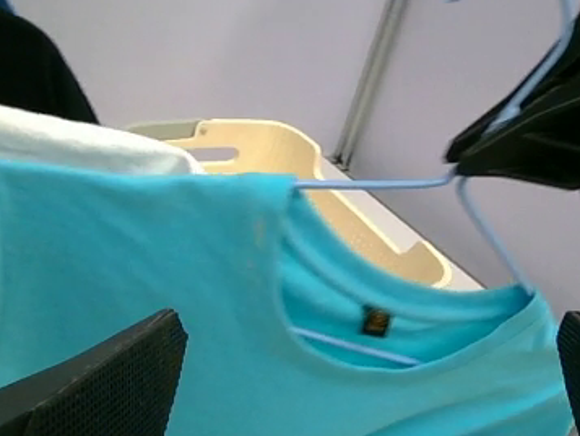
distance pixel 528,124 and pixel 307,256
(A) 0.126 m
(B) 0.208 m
A
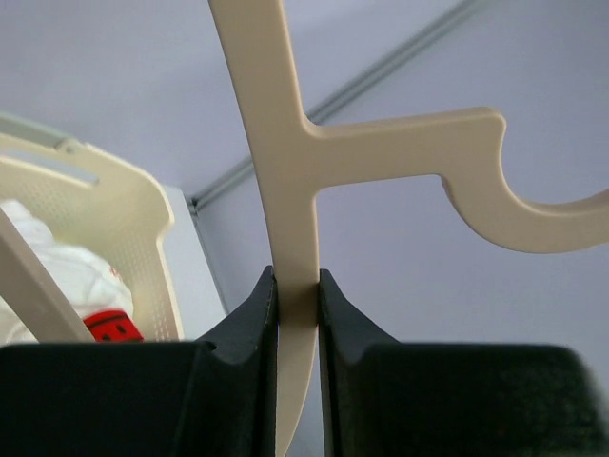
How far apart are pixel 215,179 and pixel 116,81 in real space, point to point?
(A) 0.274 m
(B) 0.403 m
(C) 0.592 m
B
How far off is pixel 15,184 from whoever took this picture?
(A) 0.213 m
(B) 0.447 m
B
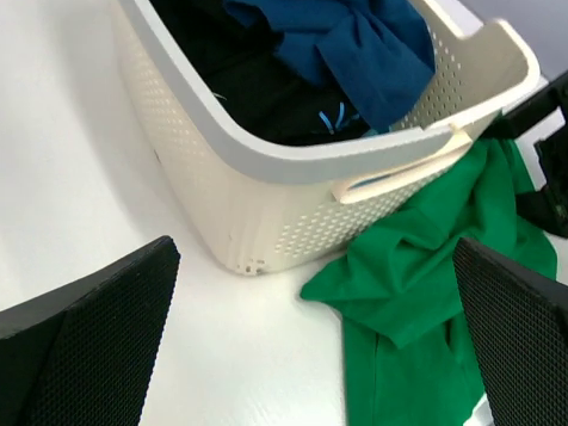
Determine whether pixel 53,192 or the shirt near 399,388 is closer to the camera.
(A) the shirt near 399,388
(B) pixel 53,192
A
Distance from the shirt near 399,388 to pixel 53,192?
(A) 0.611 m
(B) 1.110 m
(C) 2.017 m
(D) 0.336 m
D
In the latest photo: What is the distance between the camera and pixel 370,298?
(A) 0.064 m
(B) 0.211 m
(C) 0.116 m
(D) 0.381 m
D
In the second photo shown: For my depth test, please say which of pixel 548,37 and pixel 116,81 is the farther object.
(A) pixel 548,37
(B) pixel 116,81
A
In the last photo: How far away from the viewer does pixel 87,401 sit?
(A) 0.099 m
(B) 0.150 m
A
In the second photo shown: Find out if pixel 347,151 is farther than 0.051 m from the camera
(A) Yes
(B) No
A
